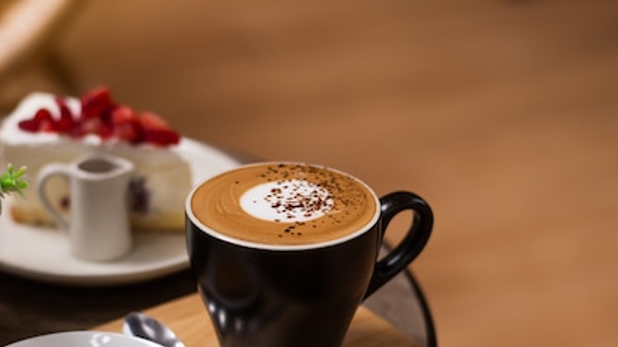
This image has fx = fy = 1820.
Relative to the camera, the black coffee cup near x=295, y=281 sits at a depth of 34 inches.
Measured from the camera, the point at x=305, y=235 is 34 inches away.
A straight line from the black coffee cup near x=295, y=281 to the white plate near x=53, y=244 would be 9 inches long.
